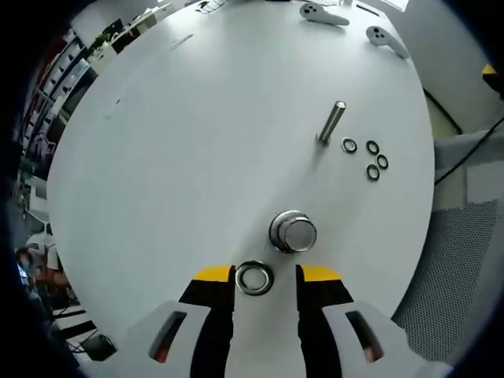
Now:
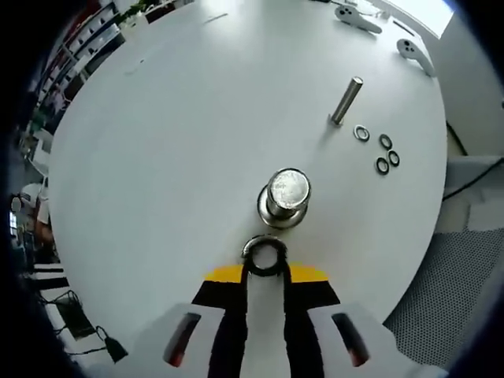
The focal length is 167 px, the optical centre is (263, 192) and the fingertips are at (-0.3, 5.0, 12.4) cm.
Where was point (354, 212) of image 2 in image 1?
[352, 221]
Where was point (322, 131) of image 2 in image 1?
[311, 152]
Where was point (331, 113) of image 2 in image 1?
[318, 133]
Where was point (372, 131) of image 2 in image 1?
[358, 141]
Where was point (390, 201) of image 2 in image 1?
[383, 204]
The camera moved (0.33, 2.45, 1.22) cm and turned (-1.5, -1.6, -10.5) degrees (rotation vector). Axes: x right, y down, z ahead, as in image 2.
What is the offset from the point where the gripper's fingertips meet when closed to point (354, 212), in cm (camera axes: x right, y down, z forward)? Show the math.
In image 1: (352, 221)
Lens distortion: too large to triangulate
Depth ~ 13.6 cm
Right of the camera ~ 8.3 cm
Down from the camera ~ 1.8 cm
From the fingertips = (right, down, depth) - fingertips = (8.3, 1.8, 13.6) - (-0.3, 5.0, 12.4) = (8.6, -3.2, 1.2) cm
If I closed now, would that point be between the fingertips? no
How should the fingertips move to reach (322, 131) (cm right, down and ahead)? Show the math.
In image 1: (311, 152)
Lens distortion: too large to triangulate
Depth ~ 15.2 cm
Right of the camera ~ 5.9 cm
Down from the camera ~ -6.1 cm
From the fingertips = (right, down, depth) - fingertips = (5.9, -6.1, 15.2) - (-0.3, 5.0, 12.4) = (6.2, -11.1, 2.8) cm
If I closed now, would that point be between the fingertips? no
